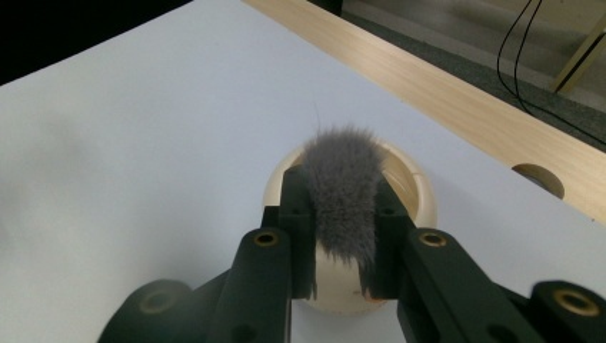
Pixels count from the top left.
How far from the camera would you say point x=253, y=132 is in millimeters? Tell me briefly.

It's 341 millimeters away.

Which is nearest the camera out of point x=469, y=110 and point x=506, y=40? Tell me briefly.

That would be point x=469, y=110.

From this vantage point, how far off is point x=412, y=107 in millimeters? Tell me briefly.

Looks like 347 millimeters.

Give me the range from the camera to point x=498, y=233. I need it in millimeters. Tell me briefly.

It's about 259 millimeters away.

What distance is point x=165, y=286 from the camera at in millimeters? Tell me briefly.

The depth is 61 millimeters.

Please tell me the depth of point x=432, y=182 as seen from the camera. I need it in millimeters. Tell me briefly.

291 millimeters.

distance from point x=165, y=286 to point x=432, y=182 in millimeters? Tell me briefly.

I get 275 millimeters.

Point x=498, y=233 to point x=412, y=107, how far in millimeters? Tell me briefly.

Approximately 157 millimeters.

